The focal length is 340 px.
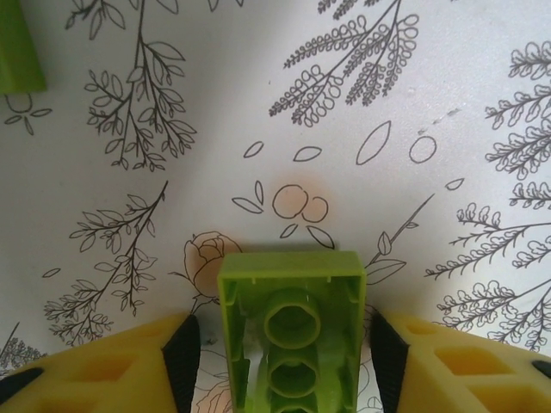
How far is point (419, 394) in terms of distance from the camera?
0.062 meters

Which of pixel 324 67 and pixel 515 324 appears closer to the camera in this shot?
pixel 324 67

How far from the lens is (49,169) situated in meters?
0.078

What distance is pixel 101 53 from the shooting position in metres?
0.069

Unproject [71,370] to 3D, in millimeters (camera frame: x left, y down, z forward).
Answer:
(39, 31, 63)

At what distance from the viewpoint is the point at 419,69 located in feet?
0.227

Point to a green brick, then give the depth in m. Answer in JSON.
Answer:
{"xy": [291, 284], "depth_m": 0.079}

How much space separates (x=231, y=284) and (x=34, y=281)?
2.22 inches

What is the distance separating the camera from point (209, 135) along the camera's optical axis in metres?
0.075

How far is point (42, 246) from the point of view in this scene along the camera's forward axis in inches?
3.36

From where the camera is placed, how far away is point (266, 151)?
0.076 meters

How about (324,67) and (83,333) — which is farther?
(83,333)

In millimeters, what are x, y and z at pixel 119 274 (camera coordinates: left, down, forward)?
(42, 18, 88)

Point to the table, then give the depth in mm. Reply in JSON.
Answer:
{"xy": [448, 77], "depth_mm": 70}

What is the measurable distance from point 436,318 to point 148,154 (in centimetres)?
8.5

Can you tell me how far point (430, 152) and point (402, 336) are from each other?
0.136 ft

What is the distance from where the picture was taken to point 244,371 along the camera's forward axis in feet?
0.292
